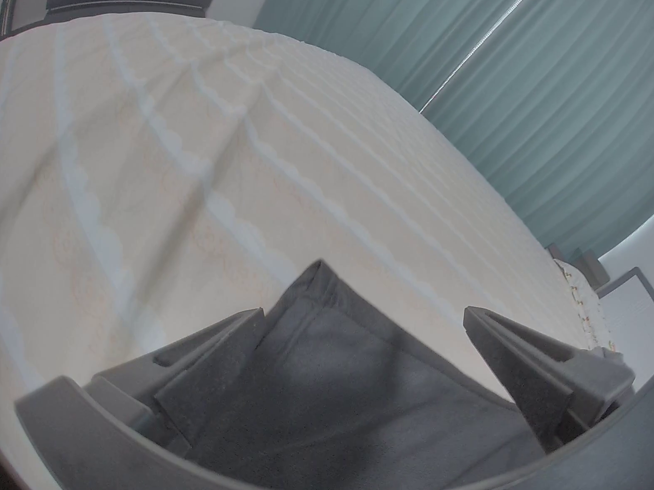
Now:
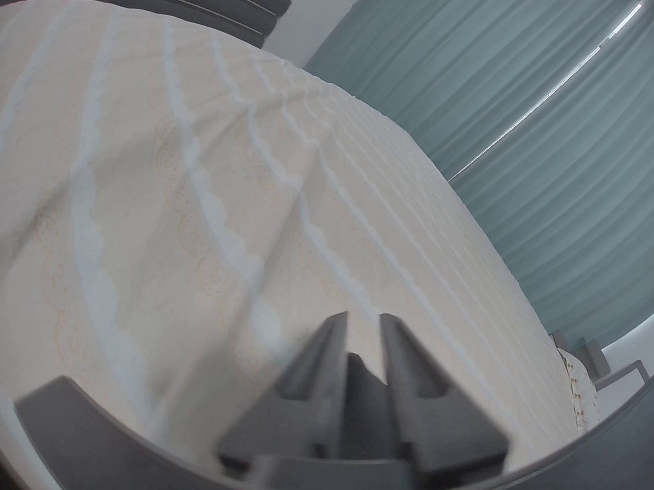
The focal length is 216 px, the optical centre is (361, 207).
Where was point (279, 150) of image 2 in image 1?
[225, 91]
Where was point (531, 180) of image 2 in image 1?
[504, 97]
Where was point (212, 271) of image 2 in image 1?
[173, 179]
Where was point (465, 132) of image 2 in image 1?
[430, 59]
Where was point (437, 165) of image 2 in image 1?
[405, 93]
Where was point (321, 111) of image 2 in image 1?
[265, 56]
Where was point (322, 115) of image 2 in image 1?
[267, 60]
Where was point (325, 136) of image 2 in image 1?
[271, 76]
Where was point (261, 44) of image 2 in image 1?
[201, 16]
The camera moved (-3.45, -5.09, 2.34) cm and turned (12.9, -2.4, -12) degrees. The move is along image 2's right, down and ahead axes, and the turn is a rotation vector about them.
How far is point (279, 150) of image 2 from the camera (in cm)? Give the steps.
In image 1: (225, 91)
Lens distortion: too large to triangulate
Depth ≈ 20.8 cm
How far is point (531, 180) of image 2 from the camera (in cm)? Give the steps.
In image 1: (504, 97)
Lens distortion: too large to triangulate
Depth ≈ 106.8 cm
